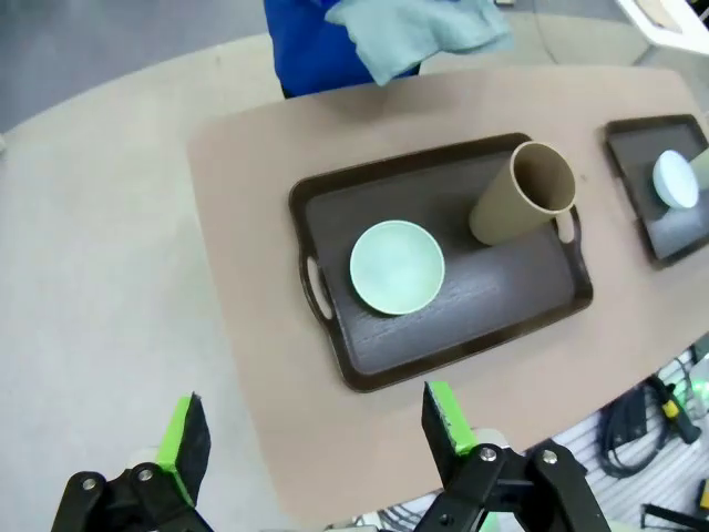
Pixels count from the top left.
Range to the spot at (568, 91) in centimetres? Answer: 63.0 cm
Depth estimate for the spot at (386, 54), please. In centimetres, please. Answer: 40.6 cm
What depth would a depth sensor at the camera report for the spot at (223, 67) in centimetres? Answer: 159.1 cm
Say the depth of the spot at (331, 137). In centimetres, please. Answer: 56.8 cm
